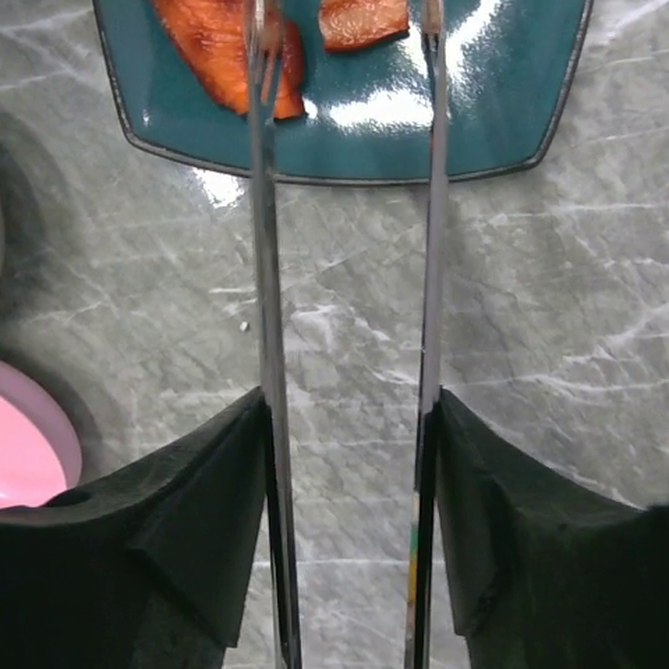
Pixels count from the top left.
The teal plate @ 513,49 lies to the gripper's right.
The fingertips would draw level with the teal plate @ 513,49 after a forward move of 13cm.
